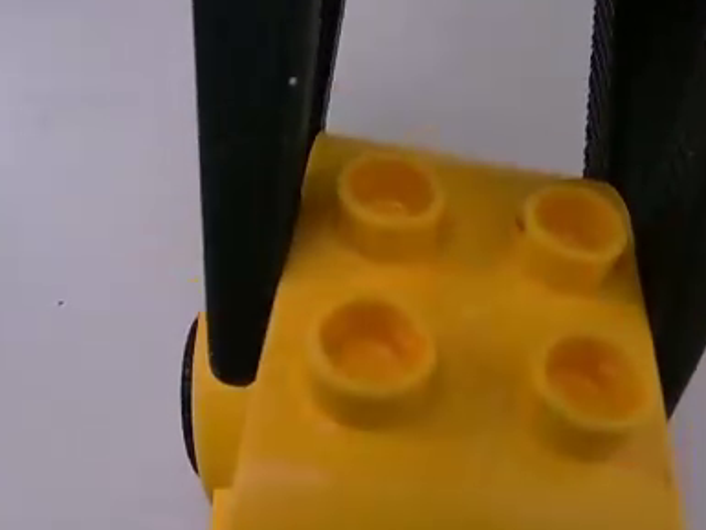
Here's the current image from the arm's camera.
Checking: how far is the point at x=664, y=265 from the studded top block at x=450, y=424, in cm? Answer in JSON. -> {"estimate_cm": 2.7}
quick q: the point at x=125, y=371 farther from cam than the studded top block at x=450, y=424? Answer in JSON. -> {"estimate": true}
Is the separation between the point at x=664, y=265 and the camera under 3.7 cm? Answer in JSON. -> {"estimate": false}
